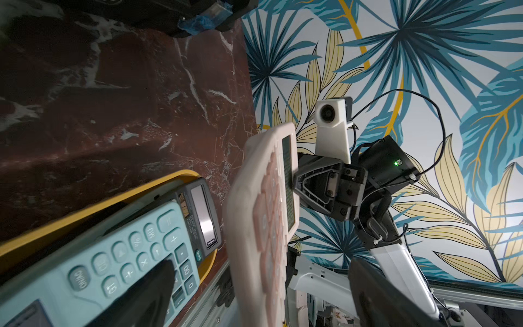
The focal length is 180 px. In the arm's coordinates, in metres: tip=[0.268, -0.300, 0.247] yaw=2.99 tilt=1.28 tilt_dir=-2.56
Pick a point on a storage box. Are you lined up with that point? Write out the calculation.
Storage box: at (85, 210)
Spot straight below the gripper: (94, 246)
Error right in the image ≈ -0.002 m
Error up in the image ≈ 0.026 m
Image right, in the arm's axes = (cos(yaw), sin(yaw)) = (cos(2.99), sin(2.99)) = (-0.989, 0.151)
Image up, in the arm's axes = (-sin(yaw), cos(yaw)) = (-0.151, -0.989)
Move = error right · image right + error up · image up = -0.002 · (-0.989, 0.151) + 0.026 · (-0.151, -0.989) = (-0.002, -0.026) m
Target = tip + move = (0.268, -0.300) + (-0.002, -0.026) = (0.266, -0.326) m
Distance to move = √((-0.002)² + (-0.026)²) = 0.026 m
Lined up (within 0.02 m)? 0.026 ≥ 0.02, so no
